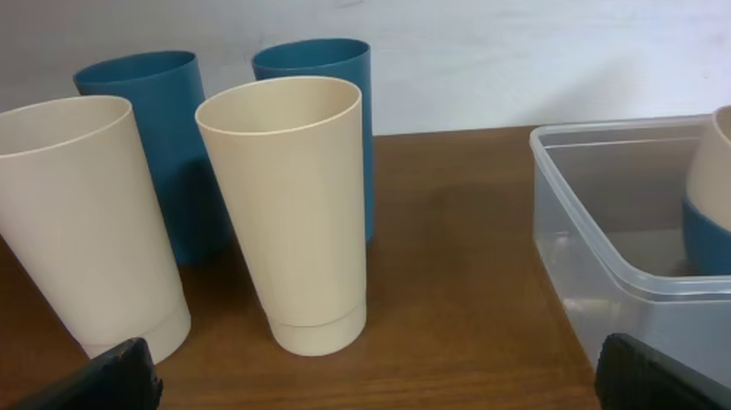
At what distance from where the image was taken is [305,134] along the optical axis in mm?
217

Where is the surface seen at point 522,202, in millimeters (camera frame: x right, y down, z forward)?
(154, -2, 449)

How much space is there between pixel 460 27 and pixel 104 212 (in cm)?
44.8

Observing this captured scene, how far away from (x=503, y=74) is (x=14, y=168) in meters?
0.515

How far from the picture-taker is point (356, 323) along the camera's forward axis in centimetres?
31.8

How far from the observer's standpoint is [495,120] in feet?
2.007

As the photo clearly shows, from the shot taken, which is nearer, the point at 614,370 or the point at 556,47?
the point at 614,370

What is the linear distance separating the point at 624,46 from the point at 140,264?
57.6 centimetres

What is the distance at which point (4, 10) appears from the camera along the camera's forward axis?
56.7 cm

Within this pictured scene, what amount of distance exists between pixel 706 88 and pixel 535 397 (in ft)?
1.733

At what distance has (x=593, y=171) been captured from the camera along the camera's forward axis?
362 millimetres

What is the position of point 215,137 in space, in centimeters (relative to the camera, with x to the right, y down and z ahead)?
(-7.2, -3.3, 22.5)

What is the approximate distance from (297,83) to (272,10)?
0.311m

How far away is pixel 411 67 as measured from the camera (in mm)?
579

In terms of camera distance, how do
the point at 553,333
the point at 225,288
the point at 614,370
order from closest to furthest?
the point at 614,370
the point at 553,333
the point at 225,288

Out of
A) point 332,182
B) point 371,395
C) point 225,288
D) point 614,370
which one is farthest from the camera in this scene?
point 225,288

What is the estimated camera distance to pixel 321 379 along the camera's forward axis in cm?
29.7

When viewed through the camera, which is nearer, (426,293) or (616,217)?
(426,293)

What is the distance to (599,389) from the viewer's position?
0.095 metres

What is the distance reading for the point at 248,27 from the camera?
0.563 meters

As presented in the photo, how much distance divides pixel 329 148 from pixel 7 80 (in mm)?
608

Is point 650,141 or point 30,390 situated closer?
point 30,390

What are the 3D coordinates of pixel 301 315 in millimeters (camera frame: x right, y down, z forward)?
(-40, 69, 292)
